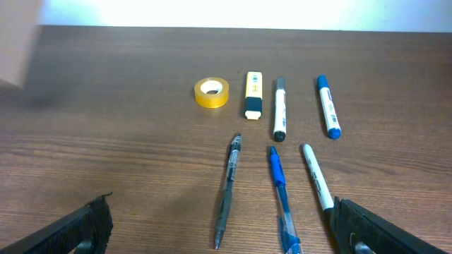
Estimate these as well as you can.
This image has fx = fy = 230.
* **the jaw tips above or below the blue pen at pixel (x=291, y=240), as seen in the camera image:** Above
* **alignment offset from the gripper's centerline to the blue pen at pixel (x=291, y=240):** Right 6.0 centimeters, down 10.7 centimeters
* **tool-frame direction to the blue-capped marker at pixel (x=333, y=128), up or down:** Down
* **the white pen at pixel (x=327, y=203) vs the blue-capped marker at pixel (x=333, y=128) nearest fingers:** The white pen
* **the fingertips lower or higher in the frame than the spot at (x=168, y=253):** Higher
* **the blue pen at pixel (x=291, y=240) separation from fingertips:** 14.2 centimeters
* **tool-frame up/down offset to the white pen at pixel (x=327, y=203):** Down 9.4 centimeters
